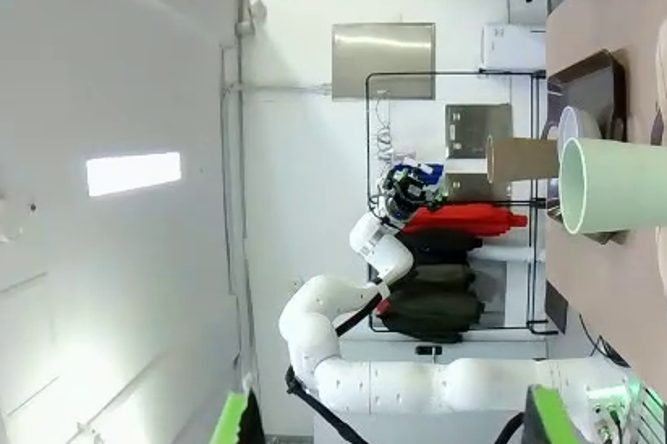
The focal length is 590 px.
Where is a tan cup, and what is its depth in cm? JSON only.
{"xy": [512, 159], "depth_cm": 99.1}
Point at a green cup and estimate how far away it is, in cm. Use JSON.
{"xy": [620, 185], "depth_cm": 46.1}
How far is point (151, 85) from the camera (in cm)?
302.1
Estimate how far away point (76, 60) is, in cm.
226.7
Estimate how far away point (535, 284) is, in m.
4.700
